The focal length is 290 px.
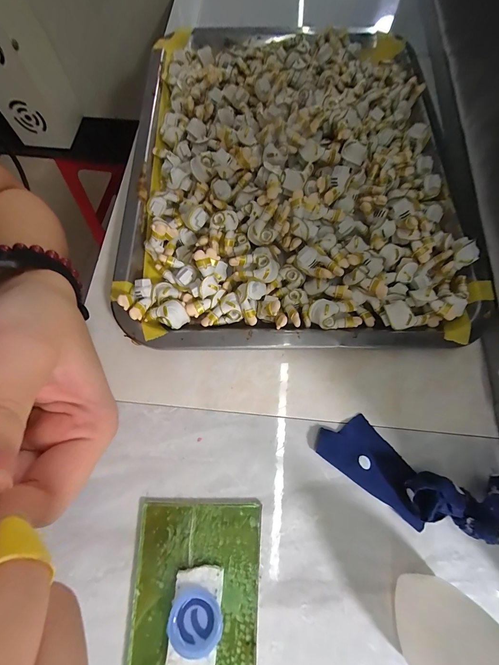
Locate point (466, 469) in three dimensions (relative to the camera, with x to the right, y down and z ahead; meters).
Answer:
(0.134, 0.085, 0.177)

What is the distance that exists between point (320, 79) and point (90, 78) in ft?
1.39

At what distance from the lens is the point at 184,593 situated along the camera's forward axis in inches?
5.70

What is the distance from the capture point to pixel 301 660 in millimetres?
142

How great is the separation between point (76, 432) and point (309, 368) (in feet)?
0.47

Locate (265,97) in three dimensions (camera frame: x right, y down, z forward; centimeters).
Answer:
(1.3, -20.8, 26.3)

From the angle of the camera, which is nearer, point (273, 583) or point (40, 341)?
point (40, 341)

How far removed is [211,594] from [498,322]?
0.785 ft

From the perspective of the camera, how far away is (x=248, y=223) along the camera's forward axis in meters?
0.21

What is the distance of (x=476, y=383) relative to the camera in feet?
0.65

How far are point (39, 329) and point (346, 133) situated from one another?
0.814ft

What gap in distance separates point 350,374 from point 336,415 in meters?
0.03

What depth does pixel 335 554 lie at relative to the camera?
16.0 cm

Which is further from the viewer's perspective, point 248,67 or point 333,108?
point 248,67

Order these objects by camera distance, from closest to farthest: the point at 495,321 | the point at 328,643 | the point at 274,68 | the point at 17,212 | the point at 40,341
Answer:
the point at 40,341 < the point at 328,643 < the point at 495,321 < the point at 17,212 < the point at 274,68

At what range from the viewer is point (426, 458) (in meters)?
0.18

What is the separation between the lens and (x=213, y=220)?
20.0cm

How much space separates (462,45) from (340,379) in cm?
32.7

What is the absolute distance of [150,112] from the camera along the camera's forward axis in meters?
0.27

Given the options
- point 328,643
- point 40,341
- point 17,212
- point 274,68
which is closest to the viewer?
point 40,341

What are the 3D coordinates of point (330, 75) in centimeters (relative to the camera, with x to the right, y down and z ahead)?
(7.6, -24.2, 28.4)

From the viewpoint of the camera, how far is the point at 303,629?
147 mm

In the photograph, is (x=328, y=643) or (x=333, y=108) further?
(x=333, y=108)
